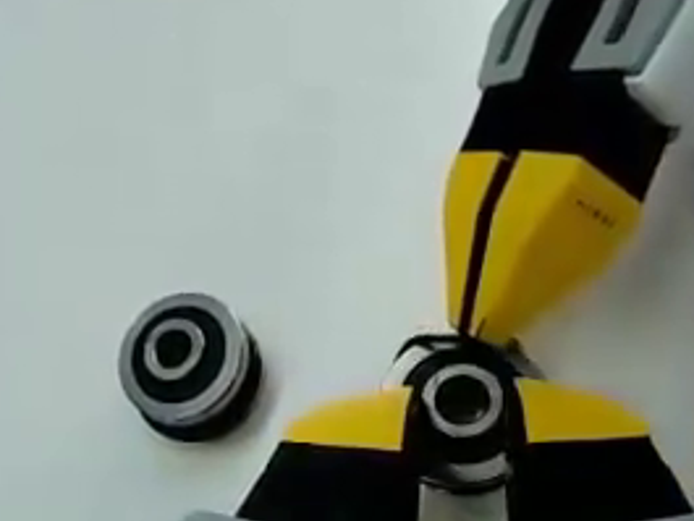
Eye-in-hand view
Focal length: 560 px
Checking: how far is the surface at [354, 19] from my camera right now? 27.3 centimetres
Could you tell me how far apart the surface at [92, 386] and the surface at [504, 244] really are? 14.5 centimetres
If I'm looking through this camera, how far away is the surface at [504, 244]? 12.1 centimetres
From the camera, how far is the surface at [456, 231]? 14.1 centimetres
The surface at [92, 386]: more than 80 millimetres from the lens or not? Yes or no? Yes
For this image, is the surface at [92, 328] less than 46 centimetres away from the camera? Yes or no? Yes
